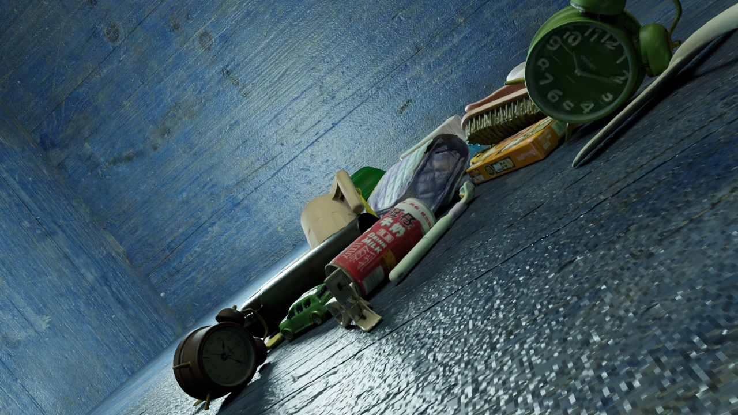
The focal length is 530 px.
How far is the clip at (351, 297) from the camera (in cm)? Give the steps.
Opposite edges: (326, 272), (372, 329)
True size parallel to the image plane ≈ 6.7 cm
Apparent size = sqrt((372 - 326)^2 + (329 - 272)^2) = 73 px
Distance from the camera = focal length * true size / apparent size = 530 * 6.7 / 73 = 48.6 cm
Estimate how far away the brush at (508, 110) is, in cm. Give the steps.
Opposite edges: (466, 140), (535, 104)
True size parallel to the image plane ≈ 10.6 cm
Apparent size = sqrt((535 - 466)^2 + (140 - 104)^2) = 78 px
Distance from the camera = focal length * true size / apparent size = 530 * 10.6 / 78 = 72.0 cm
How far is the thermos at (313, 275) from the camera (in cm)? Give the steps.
Opposite edges: (249, 330), (367, 212)
True size parallel to the image plane ≈ 21.8 cm
Apparent size = sqrt((367 - 249)^2 + (330 - 212)^2) = 167 px
Distance from the camera = focal length * true size / apparent size = 530 * 21.8 / 167 = 69.2 cm
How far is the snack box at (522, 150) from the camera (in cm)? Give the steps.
Opposite edges: (470, 177), (566, 126)
True size parallel to the image plane ≈ 13.4 cm
Apparent size = sqrt((566 - 470)^2 + (177 - 126)^2) = 109 px
Distance from the camera = focal length * true size / apparent size = 530 * 13.4 / 109 = 65.2 cm
